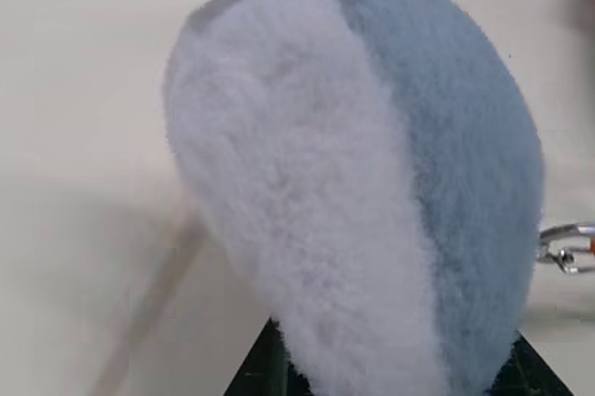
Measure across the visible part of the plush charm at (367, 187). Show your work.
Physical span ≈ 4.1 cm
Endpoints: (228, 253), (529, 112)
Span in the image = sqrt((529 - 228)^2 + (253 - 112)^2) = 332 px
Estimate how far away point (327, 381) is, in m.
0.061
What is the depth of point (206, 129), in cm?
6.7
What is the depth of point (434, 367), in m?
0.060
